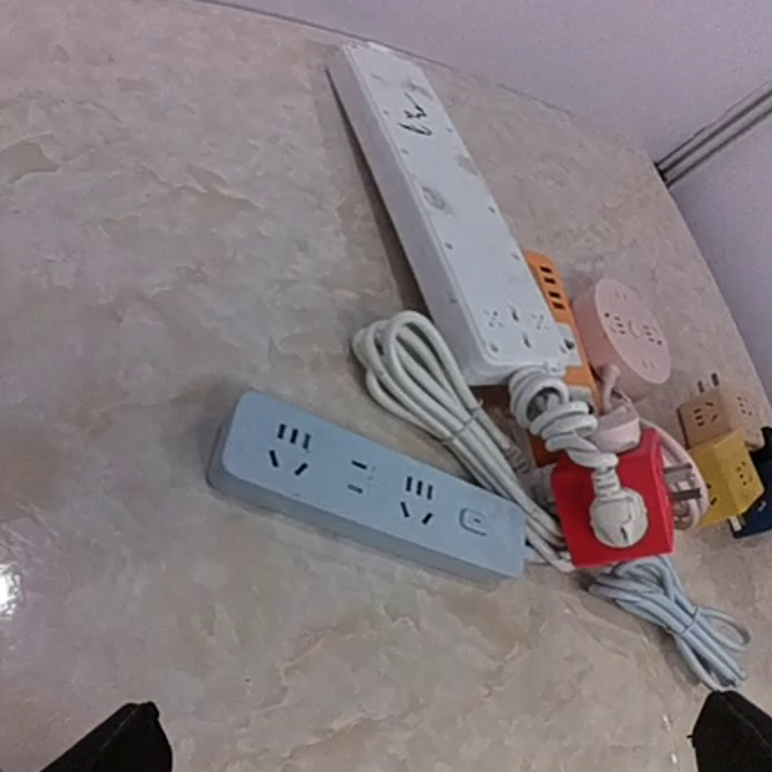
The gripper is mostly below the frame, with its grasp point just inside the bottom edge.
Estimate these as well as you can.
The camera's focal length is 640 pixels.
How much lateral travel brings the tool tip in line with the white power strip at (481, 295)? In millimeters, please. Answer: 36 mm right
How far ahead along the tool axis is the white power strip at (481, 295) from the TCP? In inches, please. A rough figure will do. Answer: 12 in
